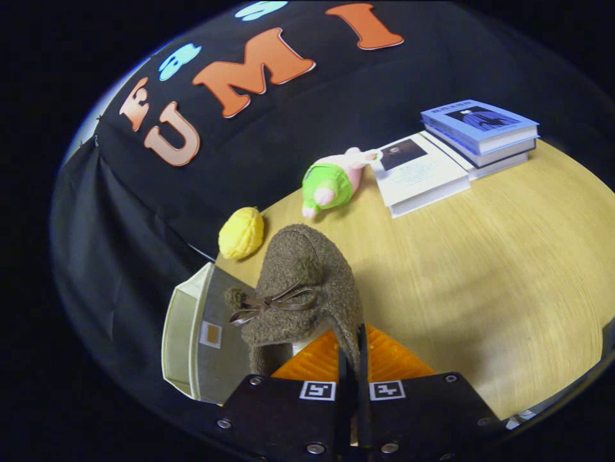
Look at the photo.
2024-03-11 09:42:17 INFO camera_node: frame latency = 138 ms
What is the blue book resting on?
Another book
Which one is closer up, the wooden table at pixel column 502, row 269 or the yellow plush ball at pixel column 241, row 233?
the wooden table
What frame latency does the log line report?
138 ms
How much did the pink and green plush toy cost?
The photo can't show what the toy cost.
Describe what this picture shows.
A gripper with orange fingers is at a brown fuzzy item with a bow, on a wooden table with books, a yellow plush item, a pink and green toy and an open box, in front of a black cloth with colourful letters.
